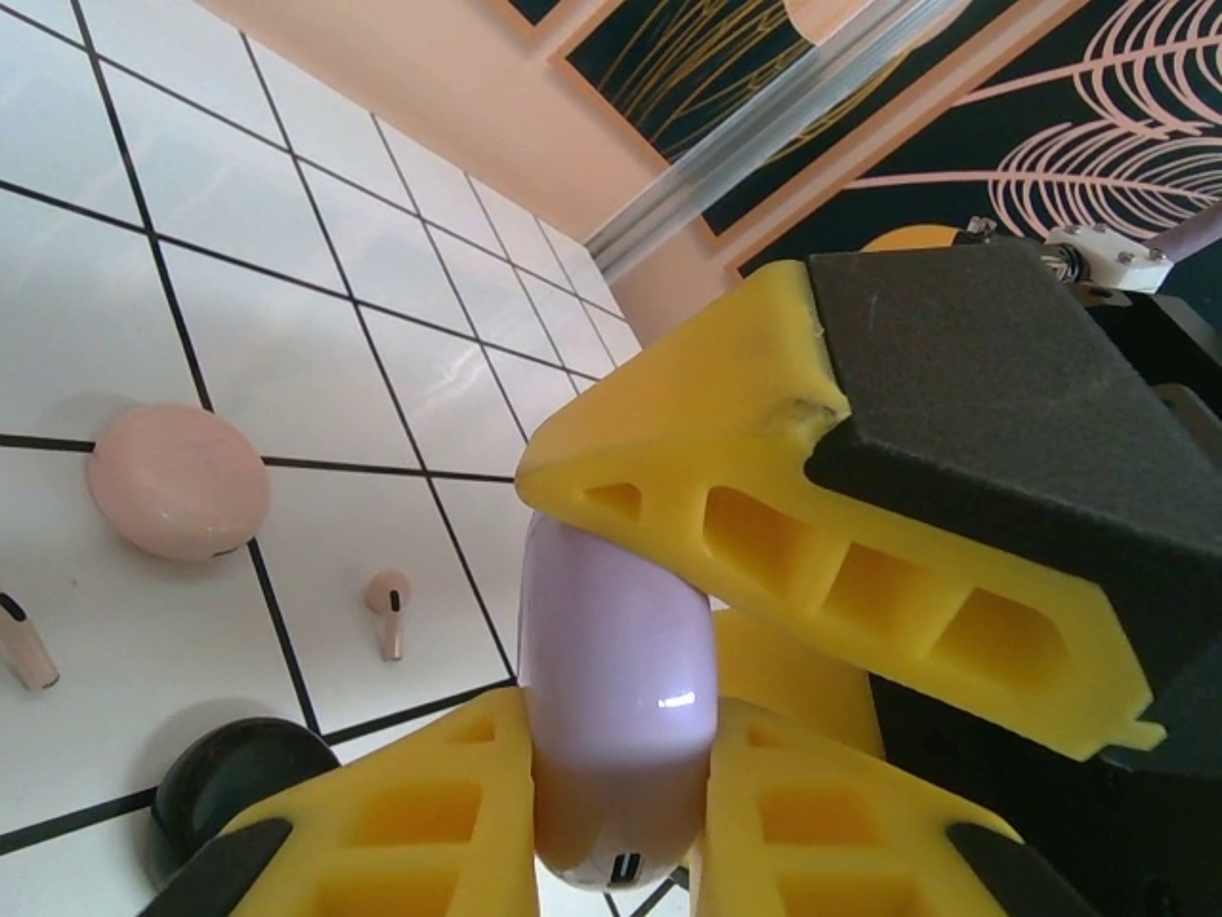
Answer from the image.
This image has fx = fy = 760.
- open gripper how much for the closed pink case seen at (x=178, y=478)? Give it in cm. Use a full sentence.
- The closed pink case seen at (x=178, y=478) is roughly 4.7 centimetres across.
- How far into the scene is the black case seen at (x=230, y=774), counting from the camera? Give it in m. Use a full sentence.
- From the viewpoint of this photo, the black case seen at (x=230, y=774) is 0.179 metres away.
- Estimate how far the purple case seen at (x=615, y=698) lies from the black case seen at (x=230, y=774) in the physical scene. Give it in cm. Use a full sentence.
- In the real scene, the black case seen at (x=230, y=774) and the purple case seen at (x=615, y=698) are separated by 14.9 centimetres, point to point.
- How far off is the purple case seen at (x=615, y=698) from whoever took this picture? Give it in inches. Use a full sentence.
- The z-distance from the camera to the purple case seen at (x=615, y=698) is 2.8 inches.
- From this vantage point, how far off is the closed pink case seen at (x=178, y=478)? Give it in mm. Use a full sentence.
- The depth of the closed pink case seen at (x=178, y=478) is 212 millimetres.
